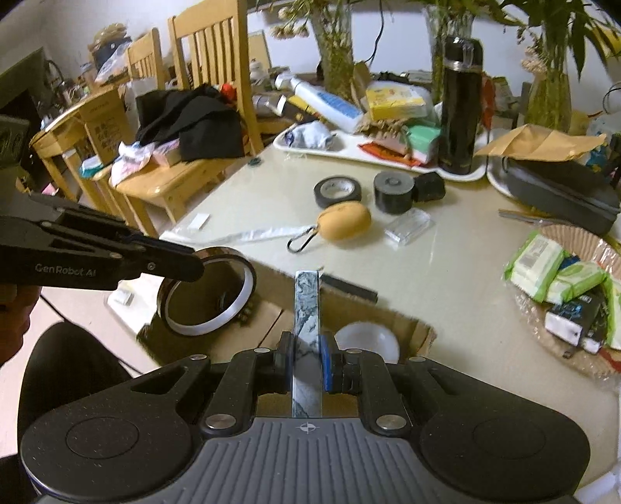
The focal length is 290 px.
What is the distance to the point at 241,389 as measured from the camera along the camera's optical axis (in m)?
0.070

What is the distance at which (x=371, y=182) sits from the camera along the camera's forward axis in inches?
18.10

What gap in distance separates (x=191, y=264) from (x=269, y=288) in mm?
127

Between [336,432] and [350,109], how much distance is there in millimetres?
630

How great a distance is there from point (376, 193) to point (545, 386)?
0.332 metres

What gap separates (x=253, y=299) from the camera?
0.335m

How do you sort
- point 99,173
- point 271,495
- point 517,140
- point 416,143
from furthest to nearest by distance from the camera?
1. point 99,173
2. point 416,143
3. point 517,140
4. point 271,495

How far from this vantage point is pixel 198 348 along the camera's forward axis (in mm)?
299

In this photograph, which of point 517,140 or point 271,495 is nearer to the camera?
point 271,495

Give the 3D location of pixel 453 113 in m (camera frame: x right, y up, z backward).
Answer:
(0.229, 0.244, -0.368)

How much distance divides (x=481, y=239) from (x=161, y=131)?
85.9cm

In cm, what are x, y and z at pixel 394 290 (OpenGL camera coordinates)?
(9.9, -2.5, -32.1)

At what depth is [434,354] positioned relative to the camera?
0.862 ft

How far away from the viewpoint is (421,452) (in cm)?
4.6

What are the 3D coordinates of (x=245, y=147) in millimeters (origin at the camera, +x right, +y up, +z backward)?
(-193, 377, -830)

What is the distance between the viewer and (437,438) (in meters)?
0.048

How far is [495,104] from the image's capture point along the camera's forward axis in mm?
609

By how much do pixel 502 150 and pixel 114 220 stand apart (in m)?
0.476

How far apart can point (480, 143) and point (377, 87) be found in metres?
0.245

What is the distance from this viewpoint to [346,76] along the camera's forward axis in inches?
21.82

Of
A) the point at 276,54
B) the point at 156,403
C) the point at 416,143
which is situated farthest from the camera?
the point at 276,54

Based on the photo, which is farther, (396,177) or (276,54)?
(276,54)

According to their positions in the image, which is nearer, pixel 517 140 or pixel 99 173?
pixel 517 140
